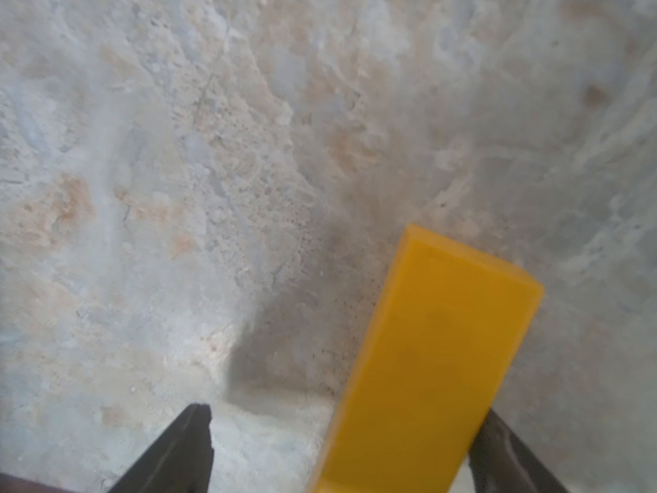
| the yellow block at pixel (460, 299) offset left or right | Right by 1 in |
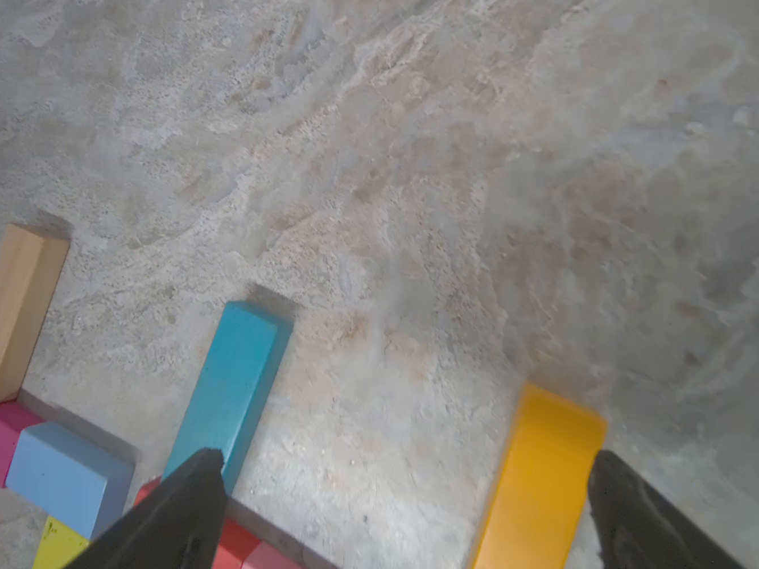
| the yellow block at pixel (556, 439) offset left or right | Right by 2 in |
